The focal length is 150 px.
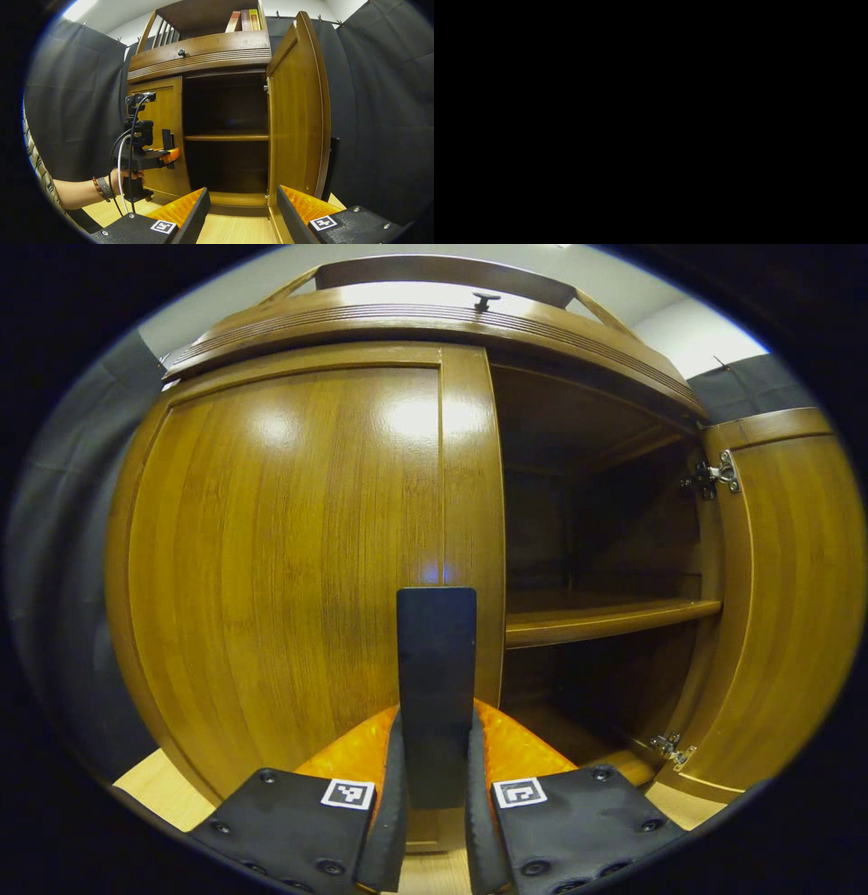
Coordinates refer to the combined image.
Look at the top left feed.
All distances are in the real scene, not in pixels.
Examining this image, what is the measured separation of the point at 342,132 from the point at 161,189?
97.9 centimetres

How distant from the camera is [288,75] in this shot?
211 mm

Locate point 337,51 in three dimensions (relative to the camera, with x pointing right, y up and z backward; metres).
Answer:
(0.771, 0.541, -0.620)

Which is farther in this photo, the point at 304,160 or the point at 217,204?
the point at 217,204

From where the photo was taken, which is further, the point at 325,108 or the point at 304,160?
the point at 304,160

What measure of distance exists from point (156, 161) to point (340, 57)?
3.730ft

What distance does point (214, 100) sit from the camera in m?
0.808

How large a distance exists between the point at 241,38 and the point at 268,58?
0.119 metres

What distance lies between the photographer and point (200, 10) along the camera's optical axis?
57.8 cm

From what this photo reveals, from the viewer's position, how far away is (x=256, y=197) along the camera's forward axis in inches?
19.62

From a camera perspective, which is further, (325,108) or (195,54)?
(195,54)

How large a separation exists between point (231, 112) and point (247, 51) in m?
0.445

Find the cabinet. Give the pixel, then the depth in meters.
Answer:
(199, 57), 0.416 meters

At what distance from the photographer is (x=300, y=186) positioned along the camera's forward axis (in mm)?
158

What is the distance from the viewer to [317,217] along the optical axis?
2.52 inches

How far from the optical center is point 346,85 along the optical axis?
2.022 ft

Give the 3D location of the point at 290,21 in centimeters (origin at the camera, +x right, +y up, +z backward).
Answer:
(50.8, 85.5, -75.5)

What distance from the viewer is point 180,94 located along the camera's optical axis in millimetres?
437
